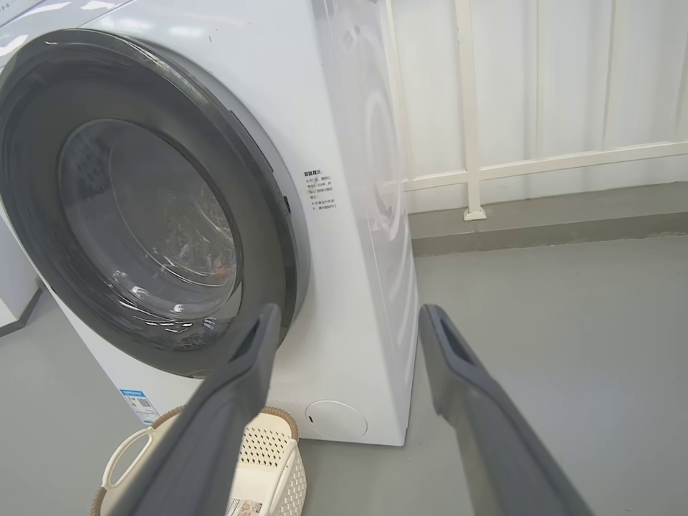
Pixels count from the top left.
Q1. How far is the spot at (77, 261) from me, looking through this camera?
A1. 491 millimeters

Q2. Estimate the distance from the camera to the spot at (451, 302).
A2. 890 millimeters

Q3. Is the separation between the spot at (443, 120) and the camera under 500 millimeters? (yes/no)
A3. no

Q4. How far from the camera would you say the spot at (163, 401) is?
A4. 643 millimeters

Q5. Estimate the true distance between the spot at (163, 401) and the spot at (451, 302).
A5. 670 millimeters

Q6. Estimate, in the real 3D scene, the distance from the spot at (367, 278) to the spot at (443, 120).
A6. 799 millimeters

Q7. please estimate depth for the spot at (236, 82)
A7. 335 millimeters

